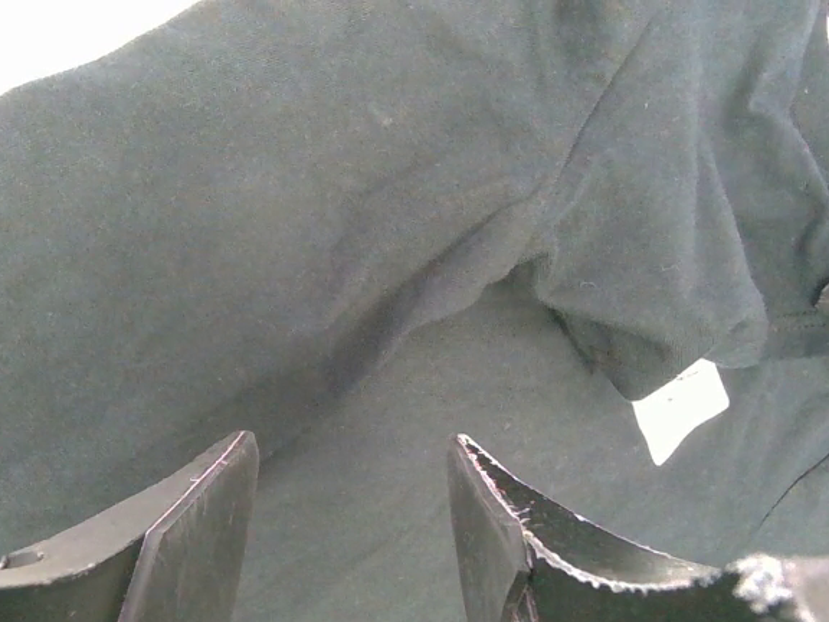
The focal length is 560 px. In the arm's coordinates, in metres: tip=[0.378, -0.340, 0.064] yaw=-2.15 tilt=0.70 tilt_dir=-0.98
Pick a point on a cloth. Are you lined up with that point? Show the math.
Cloth: pixel (357, 233)
Where the gripper would land if lowered straight down: (316, 401)
Offset right in the image ≈ 0.014 m
Offset up in the image ≈ 0.054 m
Image right, in the arm's axes = (cos(yaw), sin(yaw)) = (cos(-2.15), sin(-2.15)) = (-0.547, -0.837)
Image up, in the arm's axes = (-sin(yaw), cos(yaw)) = (0.837, -0.547)
Move = offset right * image right + offset up * image up = 0.014 * (-0.547, -0.837) + 0.054 * (0.837, -0.547) = (0.038, -0.041) m
New position = tip + move = (0.378, -0.340) + (0.038, -0.041) = (0.416, -0.381) m
Distance to move = sqrt(0.038^2 + (-0.041)^2) = 0.056 m
Lined up (within 0.02 m)? 0.056 >= 0.02, so no
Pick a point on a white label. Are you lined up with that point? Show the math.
White label: pixel (692, 399)
Where the gripper would land if lowered straight down: (316, 401)
Offset right in the image ≈ 0.176 m
Offset up in the image ≈ -0.019 m
Image right, in the arm's axes = (cos(yaw), sin(yaw)) = (cos(-2.15), sin(-2.15)) = (-0.547, -0.837)
Image up, in the arm's axes = (-sin(yaw), cos(yaw)) = (0.837, -0.547)
Move = offset right * image right + offset up * image up = 0.176 * (-0.547, -0.837) + (-0.019) * (0.837, -0.547) = (-0.112, -0.137) m
New position = tip + move = (0.378, -0.340) + (-0.112, -0.137) = (0.266, -0.477) m
Distance to move = sqrt((-0.112)^2 + (-0.137)^2) = 0.177 m
Lined up (within 0.02 m)? 0.177 >= 0.02, so no
